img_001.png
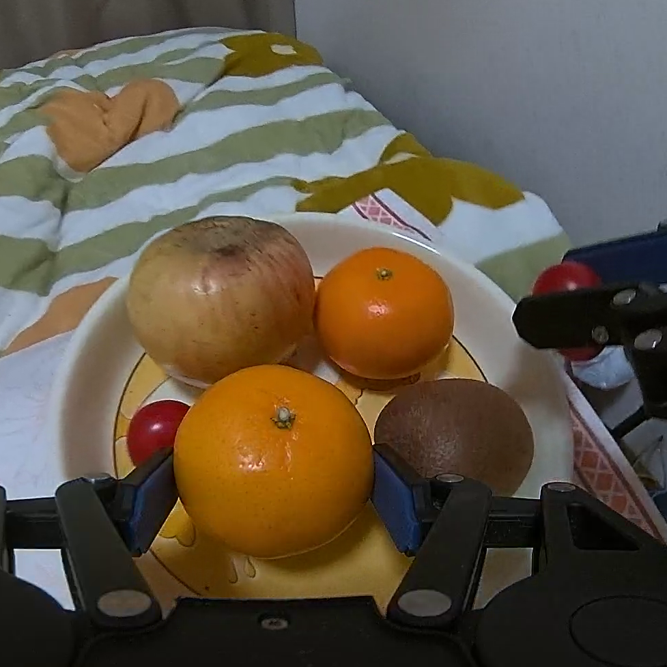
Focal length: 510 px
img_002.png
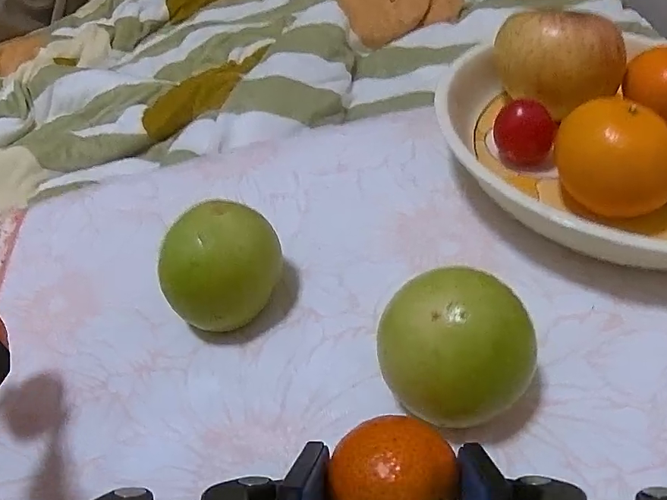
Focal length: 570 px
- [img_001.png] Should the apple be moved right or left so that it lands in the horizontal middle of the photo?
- right
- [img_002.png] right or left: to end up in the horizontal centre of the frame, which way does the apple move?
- left
